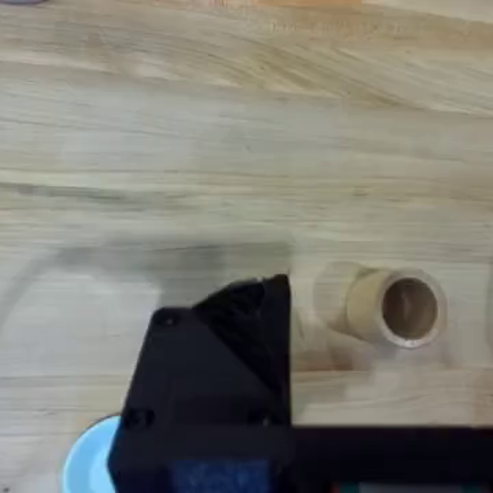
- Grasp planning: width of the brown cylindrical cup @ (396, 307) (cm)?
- 5.2 cm
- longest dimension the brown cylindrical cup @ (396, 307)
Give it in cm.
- 7.8 cm
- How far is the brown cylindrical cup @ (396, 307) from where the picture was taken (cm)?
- 39.9 cm
